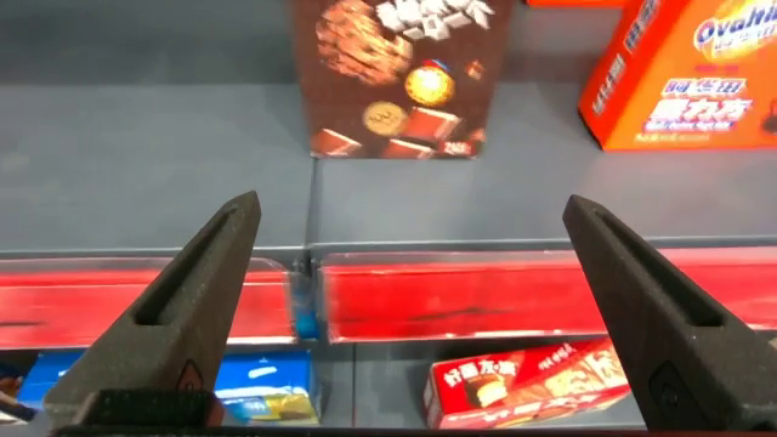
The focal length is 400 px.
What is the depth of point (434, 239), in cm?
19.3
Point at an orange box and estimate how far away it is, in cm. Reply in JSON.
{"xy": [681, 90], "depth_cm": 20.3}
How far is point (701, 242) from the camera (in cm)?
19.5
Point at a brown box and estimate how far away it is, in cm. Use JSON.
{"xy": [401, 56], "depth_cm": 17.8}
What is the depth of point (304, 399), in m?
0.439
